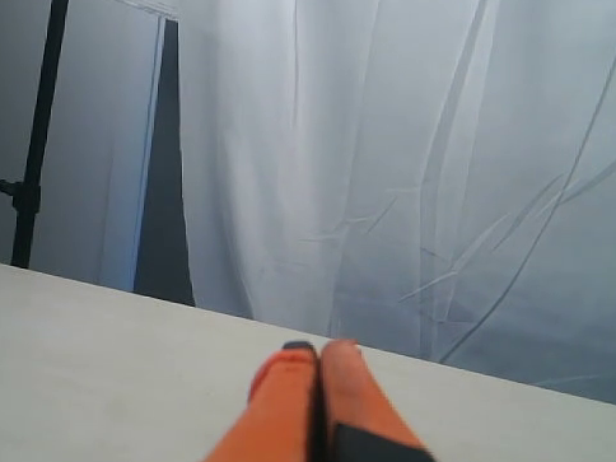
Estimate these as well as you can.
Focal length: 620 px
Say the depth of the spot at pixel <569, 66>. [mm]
757
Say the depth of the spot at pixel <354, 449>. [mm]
80
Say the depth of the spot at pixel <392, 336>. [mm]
874
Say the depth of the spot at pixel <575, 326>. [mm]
846
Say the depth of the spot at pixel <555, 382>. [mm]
868
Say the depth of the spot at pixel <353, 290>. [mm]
864
